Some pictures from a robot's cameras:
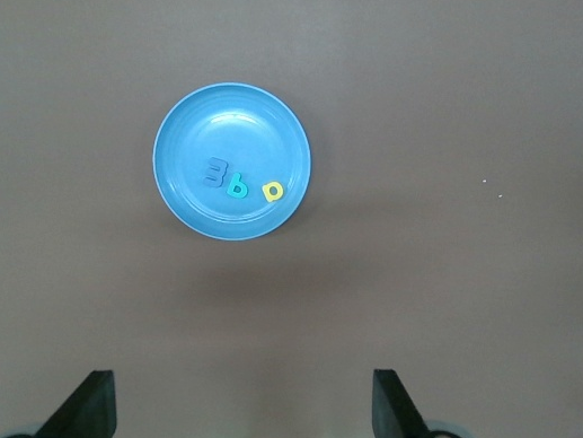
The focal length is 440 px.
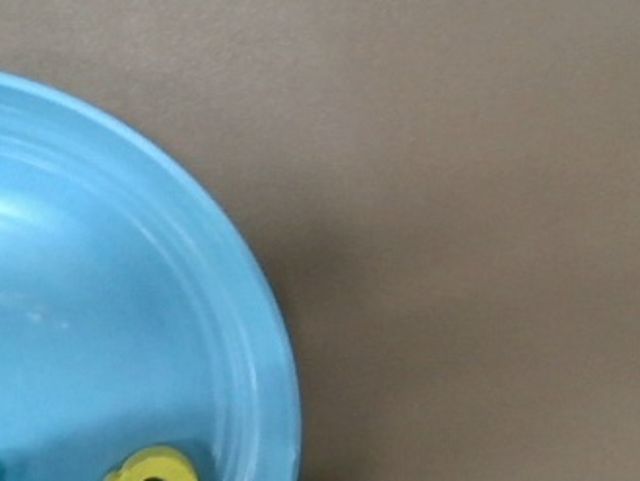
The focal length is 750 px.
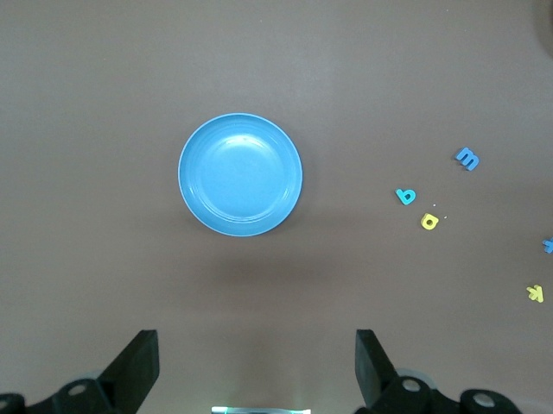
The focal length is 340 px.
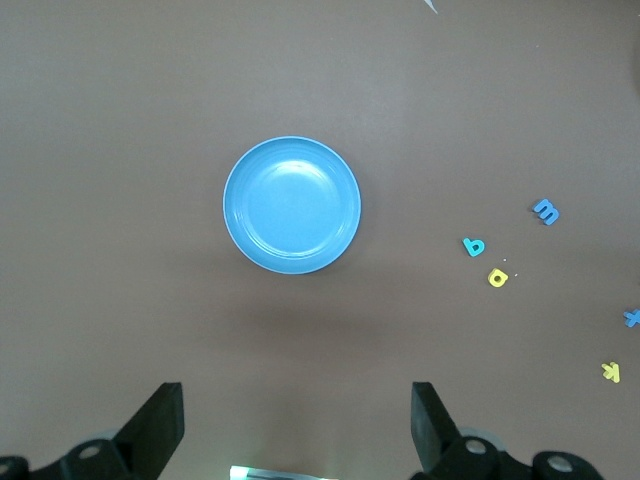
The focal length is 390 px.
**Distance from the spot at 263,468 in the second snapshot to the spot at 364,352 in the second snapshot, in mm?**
Roughly 48 millimetres.

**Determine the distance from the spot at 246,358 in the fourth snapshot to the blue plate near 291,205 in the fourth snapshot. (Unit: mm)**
Roughly 259 millimetres.

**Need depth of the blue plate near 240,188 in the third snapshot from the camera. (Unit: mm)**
Roughly 557 millimetres.

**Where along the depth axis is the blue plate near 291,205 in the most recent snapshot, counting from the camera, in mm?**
Roughly 575 millimetres.

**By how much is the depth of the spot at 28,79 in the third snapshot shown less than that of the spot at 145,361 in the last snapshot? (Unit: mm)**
107 millimetres.

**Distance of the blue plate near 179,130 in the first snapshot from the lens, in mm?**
Roughly 545 millimetres.

